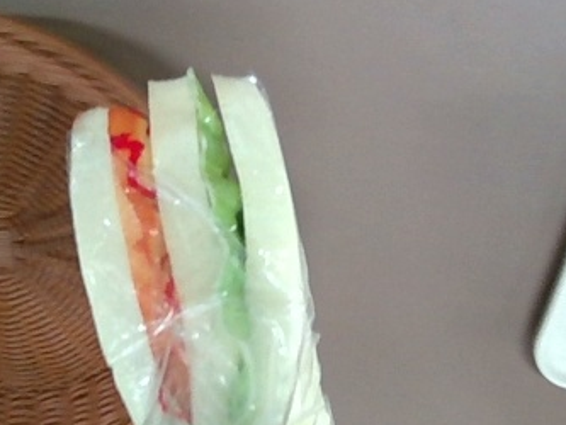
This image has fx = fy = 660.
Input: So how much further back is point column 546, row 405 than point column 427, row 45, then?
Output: 8.9 centimetres.
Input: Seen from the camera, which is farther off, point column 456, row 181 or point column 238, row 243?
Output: Point column 456, row 181.
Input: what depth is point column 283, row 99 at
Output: 39.2 centimetres.
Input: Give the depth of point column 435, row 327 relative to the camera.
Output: 44.5 centimetres.
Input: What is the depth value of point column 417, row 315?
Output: 44.2 centimetres.
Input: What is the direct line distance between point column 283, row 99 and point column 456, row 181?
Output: 11.9 centimetres.
